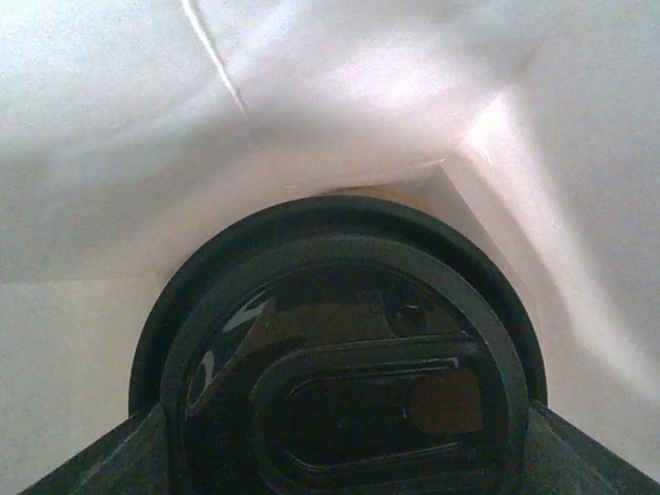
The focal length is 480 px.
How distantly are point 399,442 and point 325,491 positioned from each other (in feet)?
0.06

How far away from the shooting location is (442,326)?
9.6 centimetres

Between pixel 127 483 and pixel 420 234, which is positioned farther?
pixel 420 234

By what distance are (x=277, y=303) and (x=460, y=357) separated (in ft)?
0.13

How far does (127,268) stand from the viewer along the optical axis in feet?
0.68

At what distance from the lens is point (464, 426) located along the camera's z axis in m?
0.10

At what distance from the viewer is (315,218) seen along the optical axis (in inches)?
4.01

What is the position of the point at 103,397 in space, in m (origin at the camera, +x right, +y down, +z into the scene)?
(-0.098, 0.065, 0.202)

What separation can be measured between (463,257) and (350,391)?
0.125ft

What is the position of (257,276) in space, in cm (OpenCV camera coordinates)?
(-1.4, 0.6, 9.4)

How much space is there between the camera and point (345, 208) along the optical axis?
103 mm

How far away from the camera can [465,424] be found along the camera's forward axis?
9.6 centimetres

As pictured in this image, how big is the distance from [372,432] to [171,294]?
52 mm

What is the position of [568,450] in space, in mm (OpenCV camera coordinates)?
(38, 32, 74)

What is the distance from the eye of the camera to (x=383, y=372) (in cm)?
9.6

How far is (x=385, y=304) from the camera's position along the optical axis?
95 mm

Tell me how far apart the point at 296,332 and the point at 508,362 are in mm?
43

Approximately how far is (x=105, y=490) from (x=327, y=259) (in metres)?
0.05

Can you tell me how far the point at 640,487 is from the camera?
61 millimetres
